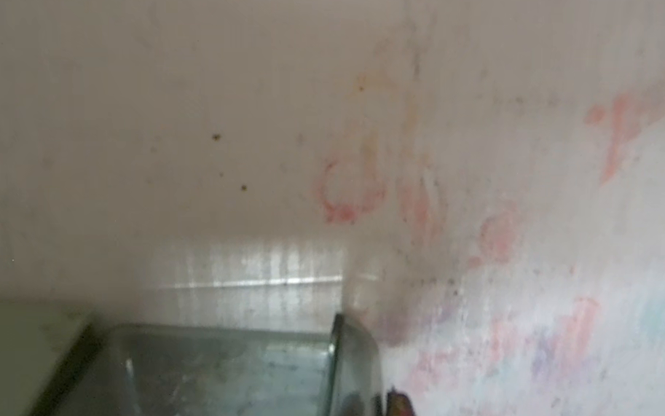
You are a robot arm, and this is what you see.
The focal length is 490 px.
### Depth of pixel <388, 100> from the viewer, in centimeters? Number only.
8.8

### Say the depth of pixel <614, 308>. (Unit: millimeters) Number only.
109

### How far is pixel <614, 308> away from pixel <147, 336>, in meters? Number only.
0.101

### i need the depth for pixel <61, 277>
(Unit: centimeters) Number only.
10.5

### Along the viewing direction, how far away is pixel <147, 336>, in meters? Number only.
0.106

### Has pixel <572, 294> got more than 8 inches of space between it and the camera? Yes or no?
no

